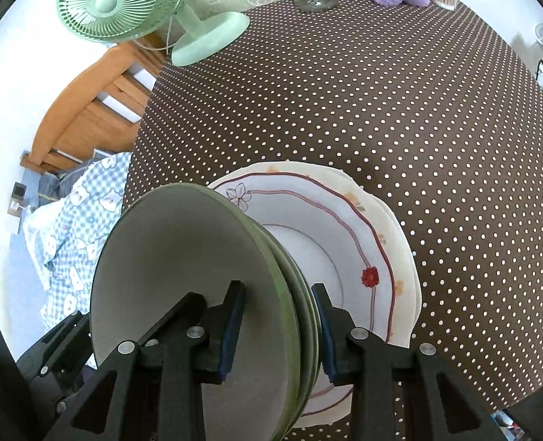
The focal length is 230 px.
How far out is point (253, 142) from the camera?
0.689 ft

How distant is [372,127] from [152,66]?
0.52 metres

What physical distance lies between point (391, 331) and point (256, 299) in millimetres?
88

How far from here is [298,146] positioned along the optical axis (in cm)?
19.4

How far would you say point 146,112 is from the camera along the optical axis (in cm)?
29.6

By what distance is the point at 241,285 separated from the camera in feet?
0.35

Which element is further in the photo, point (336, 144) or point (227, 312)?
point (336, 144)

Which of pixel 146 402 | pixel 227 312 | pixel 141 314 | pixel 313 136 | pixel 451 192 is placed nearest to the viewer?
pixel 146 402

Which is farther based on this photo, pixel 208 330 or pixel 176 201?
pixel 176 201

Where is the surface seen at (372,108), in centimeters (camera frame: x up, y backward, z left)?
(10.4, -18.1, -9.2)

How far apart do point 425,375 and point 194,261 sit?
0.380 feet

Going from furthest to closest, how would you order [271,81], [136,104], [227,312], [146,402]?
[136,104]
[271,81]
[227,312]
[146,402]

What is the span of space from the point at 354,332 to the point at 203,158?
20.9 centimetres

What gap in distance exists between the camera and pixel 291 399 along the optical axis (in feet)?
0.20

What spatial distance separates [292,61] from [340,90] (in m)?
0.08

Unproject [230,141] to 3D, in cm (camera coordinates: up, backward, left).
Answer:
(7.9, -22.0, 4.1)

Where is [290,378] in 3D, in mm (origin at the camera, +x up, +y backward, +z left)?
(-52, -63, -6)

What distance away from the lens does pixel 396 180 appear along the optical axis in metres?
0.16

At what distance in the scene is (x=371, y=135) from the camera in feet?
0.58

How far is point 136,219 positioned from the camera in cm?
10.6

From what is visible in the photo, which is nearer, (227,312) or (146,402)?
(146,402)

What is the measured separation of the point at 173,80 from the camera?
0.976 ft

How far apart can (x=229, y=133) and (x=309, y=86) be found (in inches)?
3.76
